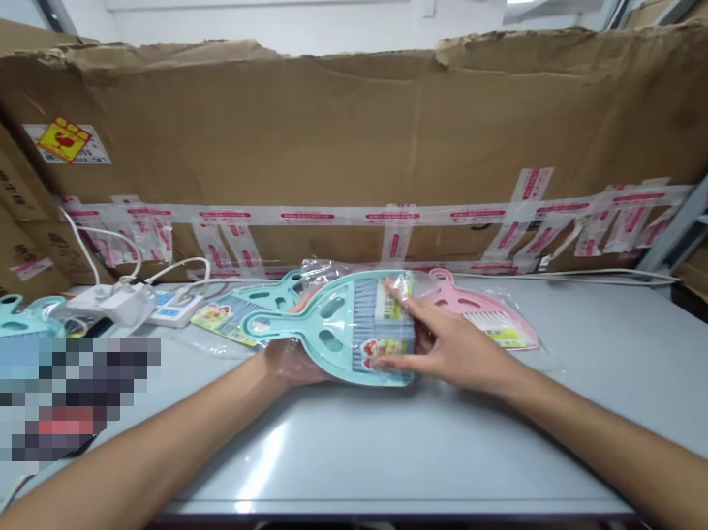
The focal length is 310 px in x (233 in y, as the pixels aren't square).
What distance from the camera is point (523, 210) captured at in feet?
1.574

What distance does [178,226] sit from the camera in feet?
1.663

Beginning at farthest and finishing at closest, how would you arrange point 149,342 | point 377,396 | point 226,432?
point 149,342 > point 377,396 > point 226,432

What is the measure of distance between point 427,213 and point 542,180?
172 millimetres

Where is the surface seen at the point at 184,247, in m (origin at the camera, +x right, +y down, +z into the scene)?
(-0.311, -0.044, 0.556)

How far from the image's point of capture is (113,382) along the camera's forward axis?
412mm

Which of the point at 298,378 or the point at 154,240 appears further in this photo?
the point at 154,240

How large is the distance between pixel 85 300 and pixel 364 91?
61.0 centimetres

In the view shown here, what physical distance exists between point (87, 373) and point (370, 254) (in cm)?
44.9

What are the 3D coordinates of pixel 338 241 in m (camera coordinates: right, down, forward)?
(-0.028, -0.059, 0.542)

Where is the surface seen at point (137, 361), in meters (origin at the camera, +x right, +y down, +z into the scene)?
(-0.297, 0.173, 0.437)

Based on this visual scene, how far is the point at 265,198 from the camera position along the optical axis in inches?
17.83

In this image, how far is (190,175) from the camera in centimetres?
42.9

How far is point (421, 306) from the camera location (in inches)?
14.15

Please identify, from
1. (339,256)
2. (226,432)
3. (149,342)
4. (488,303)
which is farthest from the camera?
(339,256)

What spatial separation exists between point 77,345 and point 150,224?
25.7 centimetres

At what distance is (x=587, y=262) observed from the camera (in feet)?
1.990

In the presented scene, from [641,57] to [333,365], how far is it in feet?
1.873

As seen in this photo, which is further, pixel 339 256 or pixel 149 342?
pixel 339 256

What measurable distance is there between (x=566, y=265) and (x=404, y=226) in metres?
0.359

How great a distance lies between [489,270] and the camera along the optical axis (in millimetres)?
617

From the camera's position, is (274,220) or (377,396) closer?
(377,396)

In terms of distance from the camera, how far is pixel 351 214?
1.549 ft
